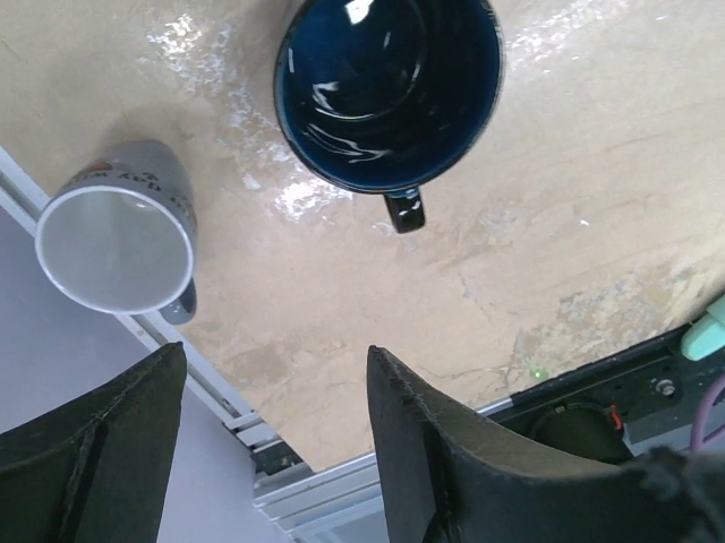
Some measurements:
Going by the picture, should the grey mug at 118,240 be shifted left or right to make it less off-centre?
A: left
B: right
B
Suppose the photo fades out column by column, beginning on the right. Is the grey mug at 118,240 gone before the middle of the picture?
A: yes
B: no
B
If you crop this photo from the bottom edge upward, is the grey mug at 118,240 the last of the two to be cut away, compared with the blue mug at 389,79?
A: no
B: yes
A
